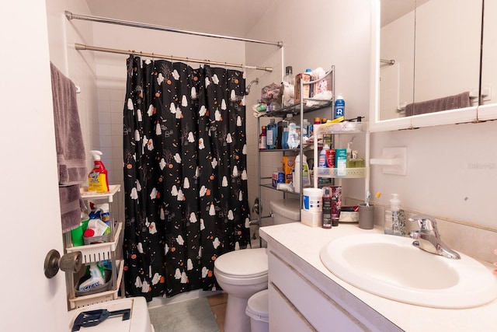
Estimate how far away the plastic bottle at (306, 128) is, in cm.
139.8
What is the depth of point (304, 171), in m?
1.339
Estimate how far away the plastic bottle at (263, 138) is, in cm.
171.5
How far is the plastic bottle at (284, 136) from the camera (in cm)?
151.8
